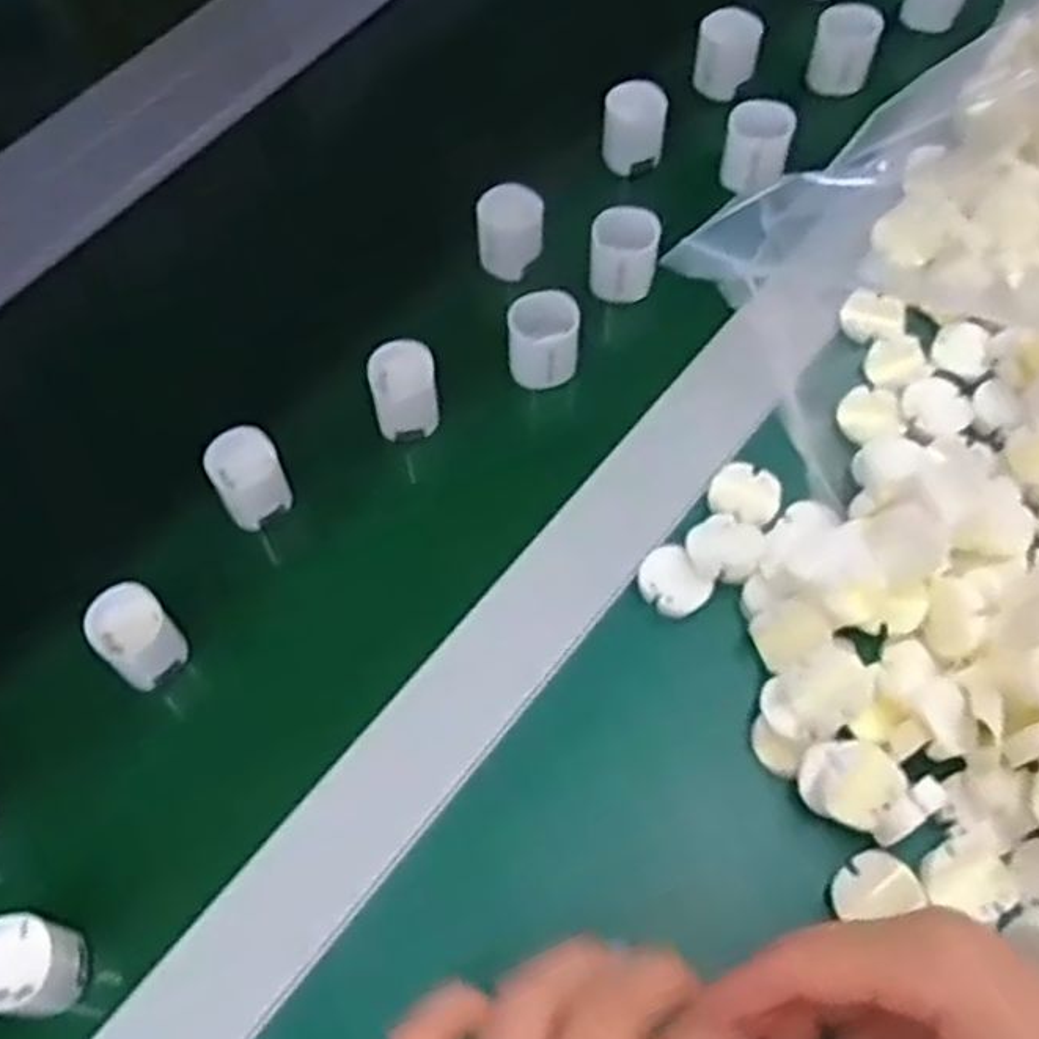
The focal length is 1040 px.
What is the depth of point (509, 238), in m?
0.499
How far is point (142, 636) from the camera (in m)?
0.404
